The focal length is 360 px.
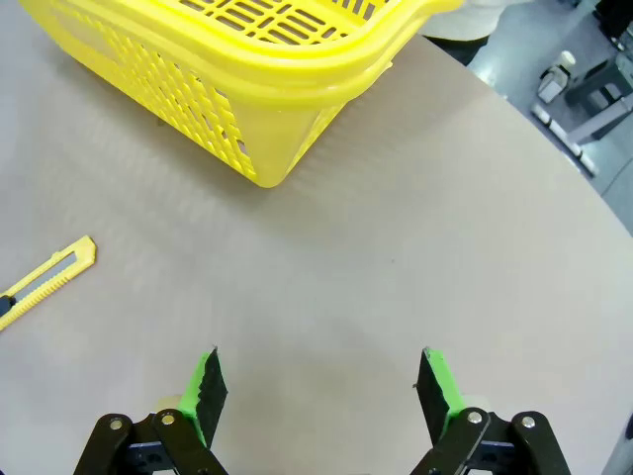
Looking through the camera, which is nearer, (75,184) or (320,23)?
(75,184)

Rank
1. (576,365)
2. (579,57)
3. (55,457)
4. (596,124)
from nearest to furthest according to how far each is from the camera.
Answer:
(55,457), (576,365), (596,124), (579,57)

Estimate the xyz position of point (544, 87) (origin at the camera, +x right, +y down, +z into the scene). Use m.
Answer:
(1.187, -0.823, 1.486)

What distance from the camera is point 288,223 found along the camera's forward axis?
0.263 meters

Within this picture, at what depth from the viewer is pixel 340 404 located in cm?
24.3

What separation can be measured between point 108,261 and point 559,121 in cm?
205.6

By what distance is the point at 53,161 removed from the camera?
0.246m

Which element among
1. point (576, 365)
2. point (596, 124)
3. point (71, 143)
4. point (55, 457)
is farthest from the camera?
point (596, 124)

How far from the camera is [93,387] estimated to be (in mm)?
219

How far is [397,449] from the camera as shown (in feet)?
0.789

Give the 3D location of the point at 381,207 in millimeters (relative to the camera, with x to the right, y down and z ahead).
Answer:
(50, -29, 275)

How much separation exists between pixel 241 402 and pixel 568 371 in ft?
0.979

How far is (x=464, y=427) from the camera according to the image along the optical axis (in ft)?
0.281

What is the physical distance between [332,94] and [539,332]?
0.298 metres

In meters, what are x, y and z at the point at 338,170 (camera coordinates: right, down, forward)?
(0.017, -0.058, 0.276)

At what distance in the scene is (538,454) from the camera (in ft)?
0.228

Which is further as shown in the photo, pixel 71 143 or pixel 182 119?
pixel 71 143

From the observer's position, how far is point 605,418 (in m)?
0.270

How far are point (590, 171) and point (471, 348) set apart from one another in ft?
6.103

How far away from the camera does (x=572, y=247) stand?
0.297 meters

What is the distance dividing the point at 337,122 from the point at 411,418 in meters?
0.242

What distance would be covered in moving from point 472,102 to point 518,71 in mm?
1762

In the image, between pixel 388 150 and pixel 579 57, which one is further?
pixel 579 57
